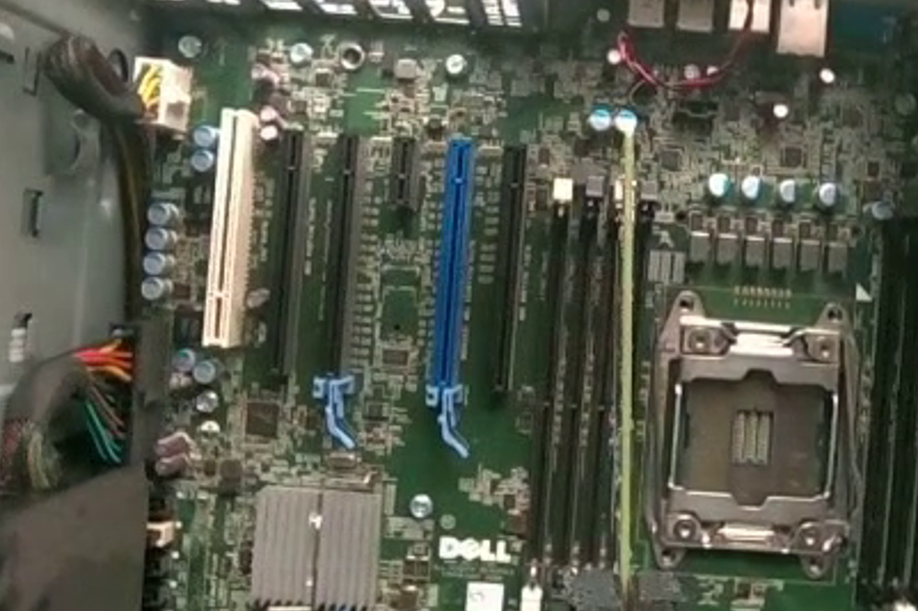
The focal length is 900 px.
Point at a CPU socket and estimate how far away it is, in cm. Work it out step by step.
Location: (752, 413)
Edge pixels: (743, 550), (758, 324)
Size in pixels = √((758 - 743)² + (550 - 324)²) = 226 px
True size ≈ 8.4 cm
Distance from the camera = focal length × true size / size in pixels = 900 × 8.4 / 226 = 33.5 cm
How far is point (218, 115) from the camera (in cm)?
33.7
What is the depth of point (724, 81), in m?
0.340
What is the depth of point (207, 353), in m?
0.333
